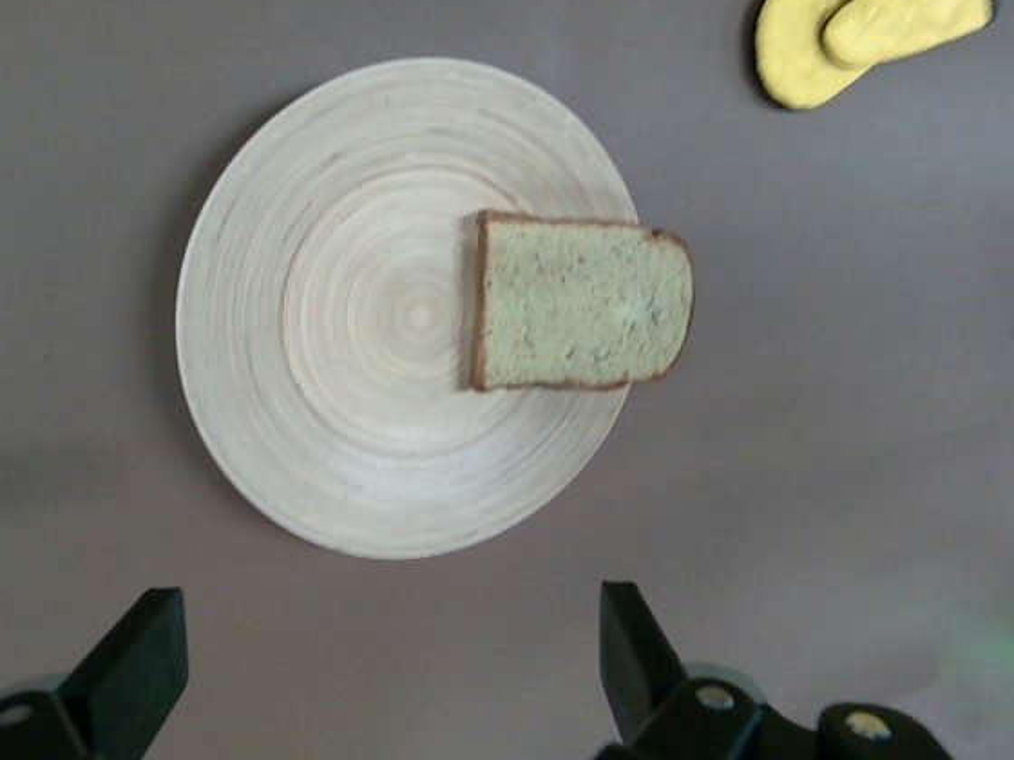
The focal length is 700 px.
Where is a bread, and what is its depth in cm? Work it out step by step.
Pixel: (585, 299)
Opposite edges: (478, 300), (689, 311)
Size in the image = √((689 − 478)² + (311 − 300)²) = 211 px
Real size ≈ 14.1 cm
Distance from the camera = focal length × real size ÷ size in the image = 700 × 14.1 ÷ 211 = 46.8 cm
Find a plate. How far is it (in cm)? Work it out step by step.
Pixel: (328, 288)
Opposite edges: (390, 556), (416, 61)
Size in the image = √((416 − 390)² + (556 − 61)²) = 496 px
Real size ≈ 30.1 cm
Distance from the camera = focal length × real size ÷ size in the image = 700 × 30.1 ÷ 496 = 42.5 cm
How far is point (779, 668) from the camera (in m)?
0.664
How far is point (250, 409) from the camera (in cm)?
40.4
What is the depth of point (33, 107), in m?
0.358
